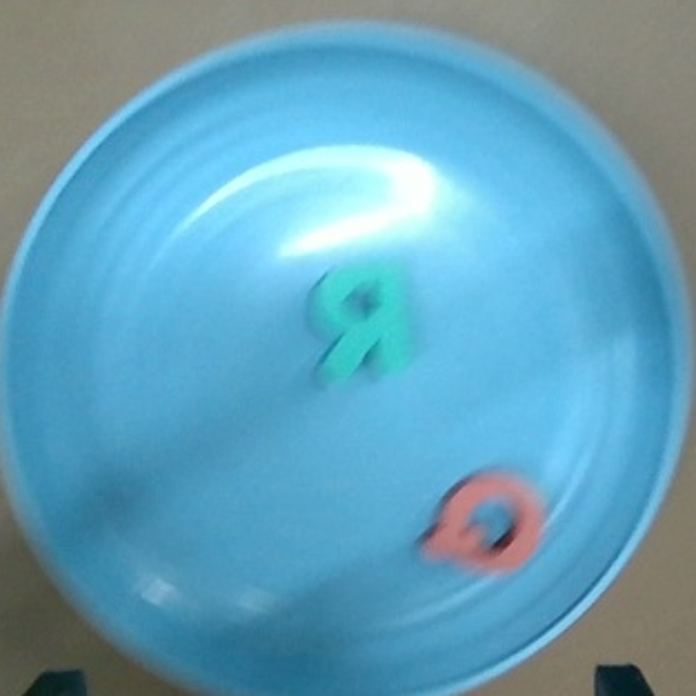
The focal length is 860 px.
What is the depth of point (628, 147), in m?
0.270
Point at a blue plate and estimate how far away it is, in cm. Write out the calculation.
Location: (132, 254)
Edges: (56, 577), (628, 162)
Size in the image = √((628 − 56)² + (577 − 162)²) = 707 px
Actual size ≈ 19.7 cm
Distance from the camera = focal length × actual size / size in the image = 860 × 19.7 / 707 = 24.0 cm
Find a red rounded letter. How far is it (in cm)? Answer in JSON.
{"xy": [485, 521], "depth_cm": 27.4}
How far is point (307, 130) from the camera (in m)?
0.247
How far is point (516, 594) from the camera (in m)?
0.273
